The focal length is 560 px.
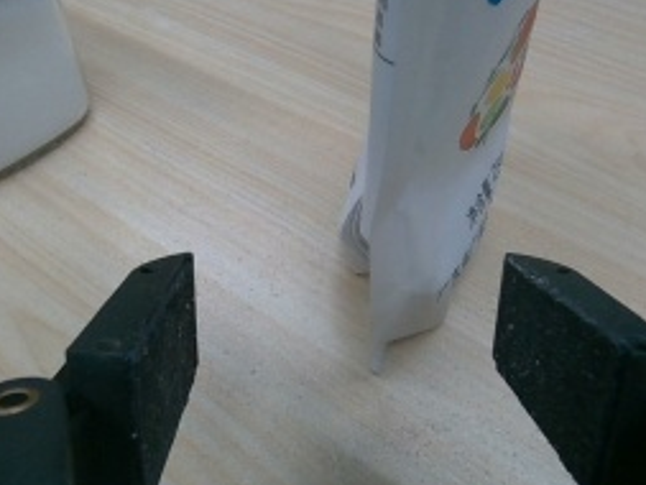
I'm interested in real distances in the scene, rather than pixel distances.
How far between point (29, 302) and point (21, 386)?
104 millimetres

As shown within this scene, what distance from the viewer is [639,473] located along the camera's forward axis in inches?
2.80

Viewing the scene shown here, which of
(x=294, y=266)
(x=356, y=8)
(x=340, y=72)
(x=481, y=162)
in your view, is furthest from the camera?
(x=356, y=8)

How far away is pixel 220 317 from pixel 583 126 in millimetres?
161

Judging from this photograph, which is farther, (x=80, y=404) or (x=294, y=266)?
(x=294, y=266)

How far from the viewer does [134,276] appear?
0.09 metres

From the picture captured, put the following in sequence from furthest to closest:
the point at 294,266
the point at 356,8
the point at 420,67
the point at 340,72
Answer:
the point at 356,8
the point at 340,72
the point at 294,266
the point at 420,67

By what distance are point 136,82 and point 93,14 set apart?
0.205ft

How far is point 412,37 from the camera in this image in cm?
8.6

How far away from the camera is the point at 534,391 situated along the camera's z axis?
0.09 m

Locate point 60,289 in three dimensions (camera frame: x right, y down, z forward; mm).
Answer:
(-77, 14, 159)

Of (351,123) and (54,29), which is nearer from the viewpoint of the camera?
(54,29)

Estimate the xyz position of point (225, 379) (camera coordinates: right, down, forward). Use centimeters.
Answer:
(-2.6, 3.6, 14.4)

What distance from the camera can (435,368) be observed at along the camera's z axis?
0.15 meters

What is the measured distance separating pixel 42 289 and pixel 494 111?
0.13m

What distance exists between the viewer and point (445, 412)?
142mm

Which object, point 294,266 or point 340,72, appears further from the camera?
point 340,72

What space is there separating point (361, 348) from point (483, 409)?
35mm

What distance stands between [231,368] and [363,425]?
38 millimetres

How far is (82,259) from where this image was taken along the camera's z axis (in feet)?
0.55

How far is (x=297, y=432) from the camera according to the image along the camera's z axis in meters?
0.14

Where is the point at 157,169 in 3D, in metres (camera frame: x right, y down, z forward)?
(-0.058, -0.026, 0.193)

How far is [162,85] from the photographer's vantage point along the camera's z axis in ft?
0.74
